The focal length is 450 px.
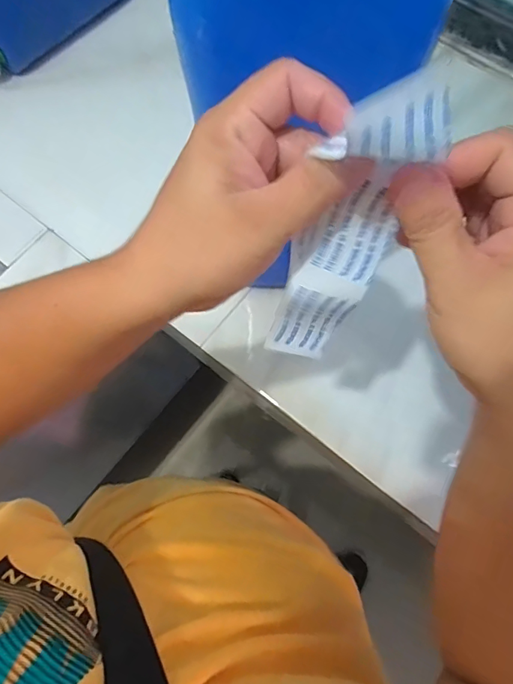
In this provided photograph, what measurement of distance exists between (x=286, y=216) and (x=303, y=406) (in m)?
0.368

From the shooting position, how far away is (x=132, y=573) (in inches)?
11.94

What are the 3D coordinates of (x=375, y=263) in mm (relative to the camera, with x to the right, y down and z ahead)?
(63, -42, 240)

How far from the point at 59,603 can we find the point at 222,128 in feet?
0.778

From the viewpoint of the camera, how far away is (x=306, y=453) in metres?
1.320

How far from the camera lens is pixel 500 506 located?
0.237m

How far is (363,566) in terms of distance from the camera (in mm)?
1295

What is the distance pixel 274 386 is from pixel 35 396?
12.59 inches

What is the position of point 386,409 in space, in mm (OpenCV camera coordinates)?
(155, 80, 539)

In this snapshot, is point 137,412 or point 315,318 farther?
point 137,412

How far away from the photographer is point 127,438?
969 millimetres

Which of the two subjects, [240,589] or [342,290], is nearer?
[342,290]

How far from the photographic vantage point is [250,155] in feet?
0.690

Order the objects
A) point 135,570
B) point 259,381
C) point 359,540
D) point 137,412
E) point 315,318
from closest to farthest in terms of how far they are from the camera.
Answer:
point 315,318 < point 135,570 < point 259,381 < point 137,412 < point 359,540

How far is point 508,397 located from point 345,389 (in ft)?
1.137

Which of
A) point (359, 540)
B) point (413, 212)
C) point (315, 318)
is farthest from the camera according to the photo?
point (359, 540)

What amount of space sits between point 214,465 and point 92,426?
0.941 metres

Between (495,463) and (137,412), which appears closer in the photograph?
(495,463)

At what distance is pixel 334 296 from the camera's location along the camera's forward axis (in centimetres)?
25.2

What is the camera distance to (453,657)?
290 millimetres

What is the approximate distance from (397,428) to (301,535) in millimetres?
180

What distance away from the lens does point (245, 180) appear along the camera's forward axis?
0.210 m

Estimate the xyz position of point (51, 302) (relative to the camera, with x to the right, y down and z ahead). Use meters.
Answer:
(-0.109, -0.021, 0.240)
